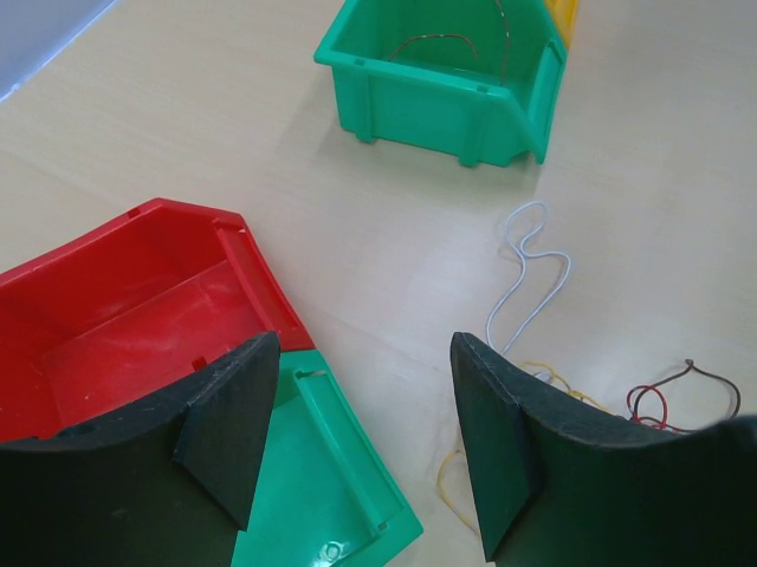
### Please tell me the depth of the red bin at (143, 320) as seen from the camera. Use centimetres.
33.0 centimeters

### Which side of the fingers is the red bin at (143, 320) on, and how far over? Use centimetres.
16.5 centimeters left

